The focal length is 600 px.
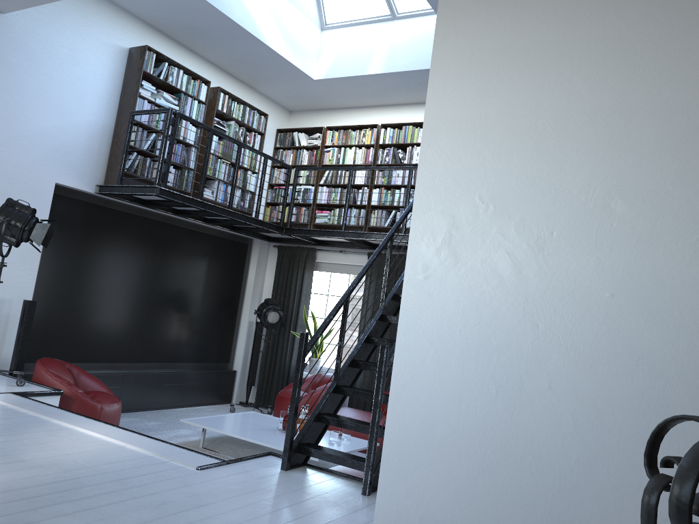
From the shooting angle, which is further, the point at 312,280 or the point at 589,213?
the point at 312,280

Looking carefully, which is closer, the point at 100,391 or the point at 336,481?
the point at 336,481

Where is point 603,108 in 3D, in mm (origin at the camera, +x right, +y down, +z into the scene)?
(1114, -567, 2657)

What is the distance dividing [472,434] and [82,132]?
17.8 ft

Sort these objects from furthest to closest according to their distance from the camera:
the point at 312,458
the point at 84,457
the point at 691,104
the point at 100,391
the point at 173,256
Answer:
the point at 173,256 > the point at 100,391 > the point at 312,458 > the point at 84,457 > the point at 691,104

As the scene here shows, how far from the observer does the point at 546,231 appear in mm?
2683

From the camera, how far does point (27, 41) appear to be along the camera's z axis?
19.2 ft

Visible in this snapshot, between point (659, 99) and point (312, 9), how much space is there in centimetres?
607

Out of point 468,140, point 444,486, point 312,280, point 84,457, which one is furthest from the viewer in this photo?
point 312,280

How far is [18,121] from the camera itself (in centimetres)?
583

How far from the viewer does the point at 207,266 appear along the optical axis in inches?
327

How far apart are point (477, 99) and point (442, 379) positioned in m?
1.36

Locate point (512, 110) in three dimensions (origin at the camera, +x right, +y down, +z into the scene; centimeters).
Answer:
(77, -60, 286)

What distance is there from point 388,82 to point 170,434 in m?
4.95

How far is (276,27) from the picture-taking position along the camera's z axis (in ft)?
24.1

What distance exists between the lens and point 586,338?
253 centimetres

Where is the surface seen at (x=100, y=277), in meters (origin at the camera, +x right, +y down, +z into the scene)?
(-2.82, 0.45, 6.85)

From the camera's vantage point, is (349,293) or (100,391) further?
(100,391)

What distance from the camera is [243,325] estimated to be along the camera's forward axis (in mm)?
8950

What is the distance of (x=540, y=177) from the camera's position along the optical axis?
8.99 ft

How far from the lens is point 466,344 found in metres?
2.77

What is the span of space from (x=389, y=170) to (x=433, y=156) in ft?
17.0

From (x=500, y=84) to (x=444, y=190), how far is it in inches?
22.7
